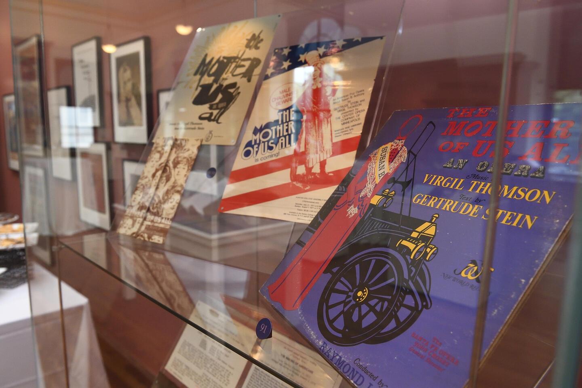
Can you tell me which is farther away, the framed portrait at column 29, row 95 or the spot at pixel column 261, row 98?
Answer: The framed portrait at column 29, row 95.
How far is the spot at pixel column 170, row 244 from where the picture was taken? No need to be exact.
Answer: 185 cm.
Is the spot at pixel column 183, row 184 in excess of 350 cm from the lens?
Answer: No.
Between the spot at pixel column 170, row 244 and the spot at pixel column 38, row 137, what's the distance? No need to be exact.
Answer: 113 cm.
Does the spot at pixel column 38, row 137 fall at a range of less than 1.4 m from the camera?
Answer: No.
